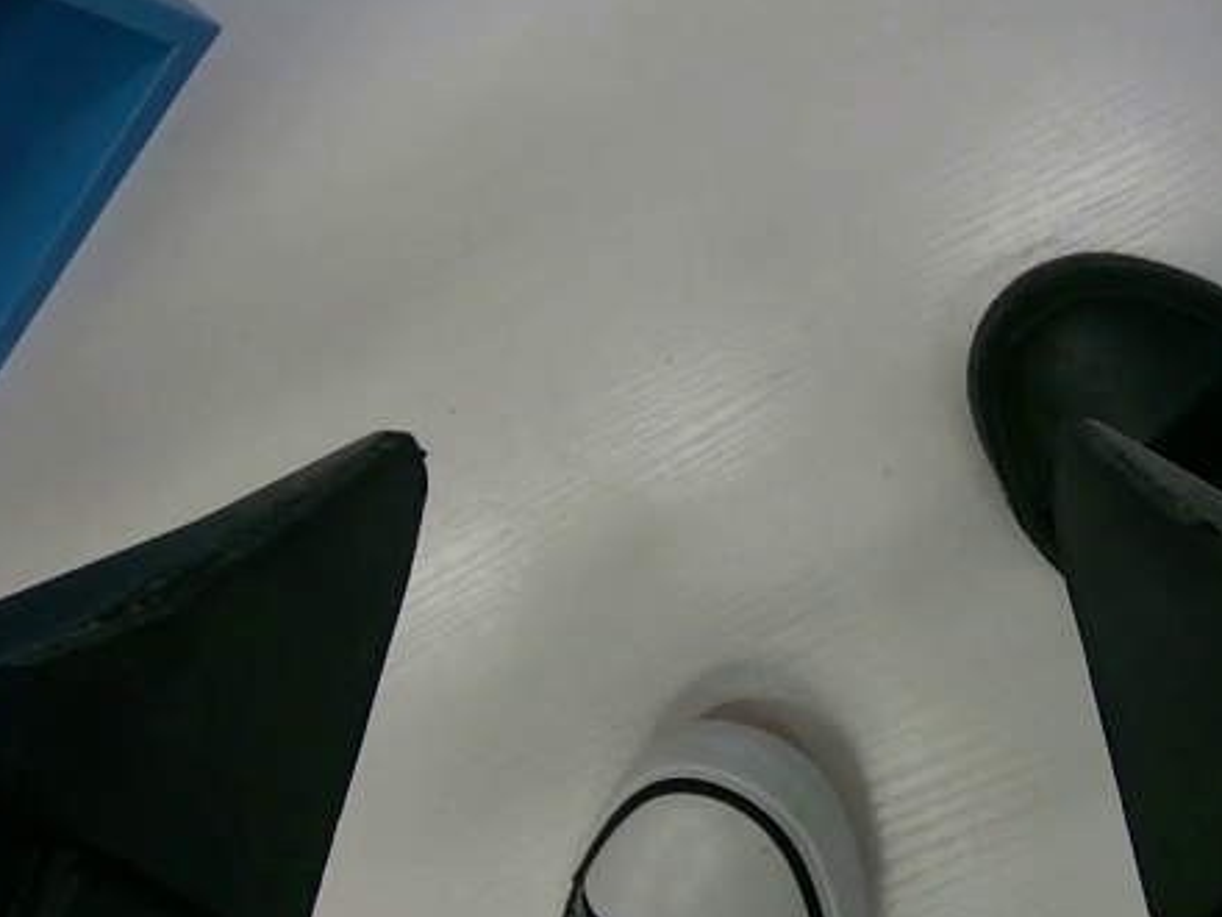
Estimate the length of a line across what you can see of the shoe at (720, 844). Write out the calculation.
Real span ≈ 7.3 cm
Edge pixels: (592, 844), (856, 844)
Span in pixels = 856 - 592 = 264 px
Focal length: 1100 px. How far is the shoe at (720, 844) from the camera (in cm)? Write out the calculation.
Depth = focal length · real span / span in pixels = 1100 · 7.3 / 264 = 30.4 cm
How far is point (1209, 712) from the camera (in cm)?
9.7
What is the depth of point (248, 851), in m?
0.10
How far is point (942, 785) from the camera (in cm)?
31.4
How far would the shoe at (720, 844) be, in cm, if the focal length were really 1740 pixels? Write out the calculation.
Depth = focal length · real span / span in pixels = 1740 · 7.3 / 264 = 48.1 cm
